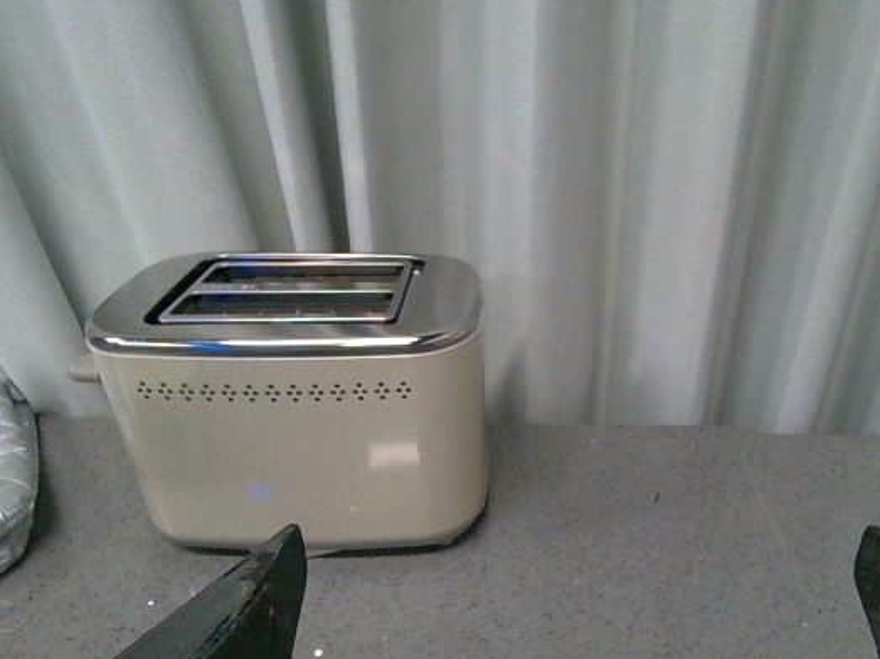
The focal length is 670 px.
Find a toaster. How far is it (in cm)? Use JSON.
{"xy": [303, 389], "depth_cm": 40.6}
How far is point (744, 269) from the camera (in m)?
0.603
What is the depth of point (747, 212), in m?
0.568
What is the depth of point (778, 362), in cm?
63.2
